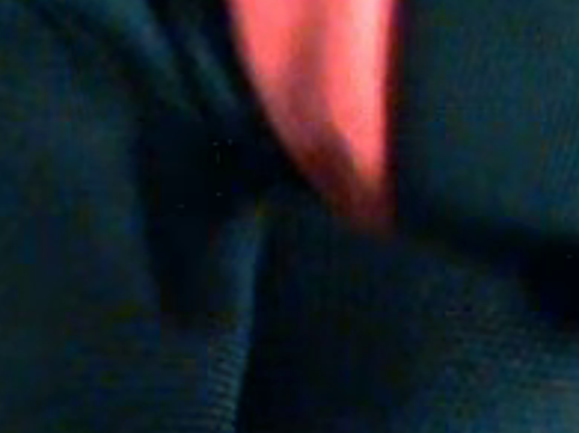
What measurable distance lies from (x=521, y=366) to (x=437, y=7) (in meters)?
0.037

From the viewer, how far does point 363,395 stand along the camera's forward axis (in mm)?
93

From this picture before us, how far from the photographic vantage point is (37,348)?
0.336 ft

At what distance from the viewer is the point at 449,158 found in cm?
10.1

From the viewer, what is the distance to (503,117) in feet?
0.331

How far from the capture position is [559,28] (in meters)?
0.101

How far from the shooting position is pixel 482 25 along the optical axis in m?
0.100

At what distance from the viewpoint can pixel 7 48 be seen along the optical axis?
124mm

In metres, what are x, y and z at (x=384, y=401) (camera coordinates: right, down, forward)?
(0.009, 0.018, 0.093)

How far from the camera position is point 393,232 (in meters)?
0.102

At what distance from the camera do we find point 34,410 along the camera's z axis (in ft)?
0.329

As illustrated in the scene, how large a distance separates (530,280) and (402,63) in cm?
2.6

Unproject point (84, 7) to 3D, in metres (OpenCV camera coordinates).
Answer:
(-0.025, -0.026, 0.119)

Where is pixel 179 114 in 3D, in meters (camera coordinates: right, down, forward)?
(-0.013, -0.012, 0.117)

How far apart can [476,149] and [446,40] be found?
12 millimetres
